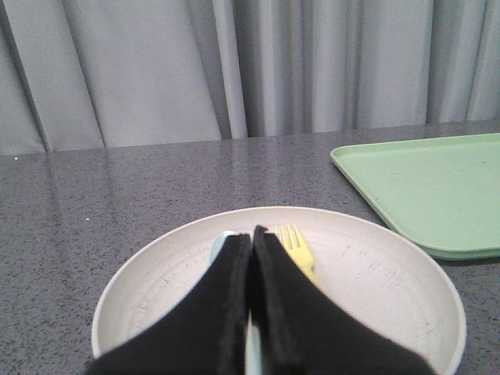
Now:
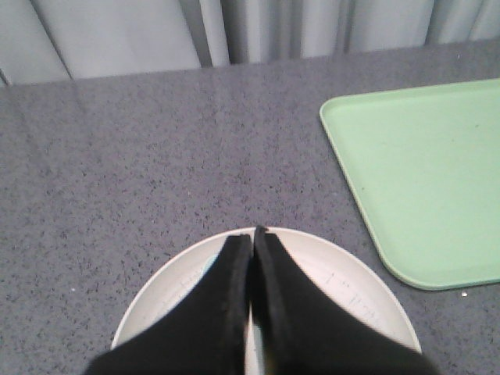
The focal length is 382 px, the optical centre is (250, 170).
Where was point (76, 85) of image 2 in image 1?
[109, 150]
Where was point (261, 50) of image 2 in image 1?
[276, 126]
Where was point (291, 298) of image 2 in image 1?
on the gripper
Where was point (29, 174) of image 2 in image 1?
[53, 198]
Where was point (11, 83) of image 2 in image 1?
[51, 150]
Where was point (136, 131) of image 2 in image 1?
[158, 173]
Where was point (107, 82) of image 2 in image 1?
[137, 148]
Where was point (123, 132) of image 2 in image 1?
[146, 173]
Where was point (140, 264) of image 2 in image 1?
hidden
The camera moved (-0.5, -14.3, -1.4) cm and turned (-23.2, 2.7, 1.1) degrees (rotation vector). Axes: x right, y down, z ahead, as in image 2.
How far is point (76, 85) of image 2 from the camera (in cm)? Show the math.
Match in image 1: (109, 150)
Lens distortion: small
Without the rotation = (109, 150) rotated by (23.2, -2.7, -1.1) degrees = (69, -17)
Disparity in y = -17 − 85 = -102 px
Pixels from centre = -17 − 170 = -187 px
Depth = (focal length × move down − pixels from centre × move ahead) ÷ disparity = (382 × (-14.3) − (-187) × (-1.4)) ÷ (-102) = (-5462.6 − 261.8) ÷ (-102) = -5724.4 ÷ (-102) = 56.1 cm
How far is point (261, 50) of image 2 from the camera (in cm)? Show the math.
Match in image 1: (276, 126)
Lens distortion: small
Without the rotation = (276, 126) rotated by (23.2, -2.7, -1.1) degrees = (258, -49)
Disparity in y = -49 − 50 = -99 px
Pixels from centre = -49 − 170 = -219 px
Depth = (focal length × move down − pixels from centre × move ahead) ÷ disparity = (382 × (-14.3) − (-219) × (-1.4)) ÷ (-99) = (-5462.6 − 306.6) ÷ (-99) = -5769.2 ÷ (-99) = 58.3 cm
